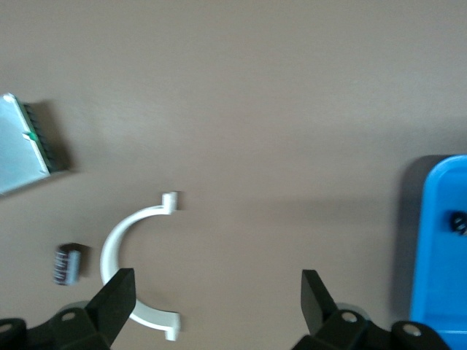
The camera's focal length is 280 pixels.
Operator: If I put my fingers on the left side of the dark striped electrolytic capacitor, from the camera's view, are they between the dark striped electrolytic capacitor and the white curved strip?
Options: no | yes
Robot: no
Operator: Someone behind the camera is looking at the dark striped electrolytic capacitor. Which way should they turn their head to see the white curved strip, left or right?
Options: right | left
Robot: right
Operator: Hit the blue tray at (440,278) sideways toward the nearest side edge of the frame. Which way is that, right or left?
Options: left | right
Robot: right
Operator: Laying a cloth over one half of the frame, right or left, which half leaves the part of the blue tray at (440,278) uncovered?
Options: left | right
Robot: left
